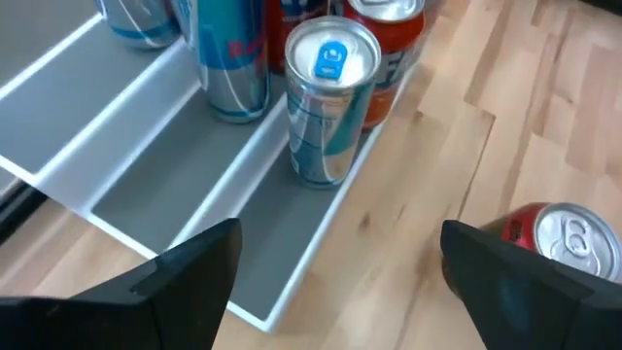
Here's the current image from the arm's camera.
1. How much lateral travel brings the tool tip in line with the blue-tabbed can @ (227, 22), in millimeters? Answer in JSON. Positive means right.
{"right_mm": -56}
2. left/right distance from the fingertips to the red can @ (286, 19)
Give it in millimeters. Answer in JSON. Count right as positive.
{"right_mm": -31}
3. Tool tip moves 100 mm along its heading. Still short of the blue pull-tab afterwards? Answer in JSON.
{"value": false}
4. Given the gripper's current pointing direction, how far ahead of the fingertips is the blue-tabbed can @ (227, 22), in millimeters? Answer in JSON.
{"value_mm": 89}
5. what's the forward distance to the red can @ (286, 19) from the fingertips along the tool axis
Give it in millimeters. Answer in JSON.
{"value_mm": 155}
